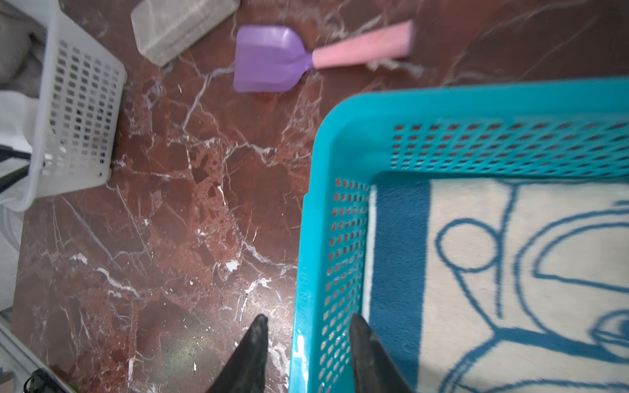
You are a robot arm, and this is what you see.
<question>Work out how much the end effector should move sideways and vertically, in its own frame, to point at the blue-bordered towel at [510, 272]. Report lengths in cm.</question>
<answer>Right 17.0 centimetres / down 4.5 centimetres</answer>
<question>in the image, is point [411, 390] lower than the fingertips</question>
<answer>Yes</answer>
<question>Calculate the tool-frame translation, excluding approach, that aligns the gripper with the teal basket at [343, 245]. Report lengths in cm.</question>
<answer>Right 3.1 centimetres / down 2.2 centimetres</answer>
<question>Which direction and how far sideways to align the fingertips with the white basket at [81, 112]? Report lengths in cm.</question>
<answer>Left 31.4 centimetres</answer>
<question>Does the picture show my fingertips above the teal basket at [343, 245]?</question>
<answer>No</answer>
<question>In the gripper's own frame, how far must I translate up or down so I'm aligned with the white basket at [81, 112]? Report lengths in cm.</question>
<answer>Up 4.9 centimetres</answer>
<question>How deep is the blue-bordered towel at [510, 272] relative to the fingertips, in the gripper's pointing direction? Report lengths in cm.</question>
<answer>7.3 centimetres</answer>
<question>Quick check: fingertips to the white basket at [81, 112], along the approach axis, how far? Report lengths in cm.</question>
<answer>27.2 centimetres</answer>
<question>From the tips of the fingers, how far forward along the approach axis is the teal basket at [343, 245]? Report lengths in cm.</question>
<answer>7.9 centimetres</answer>
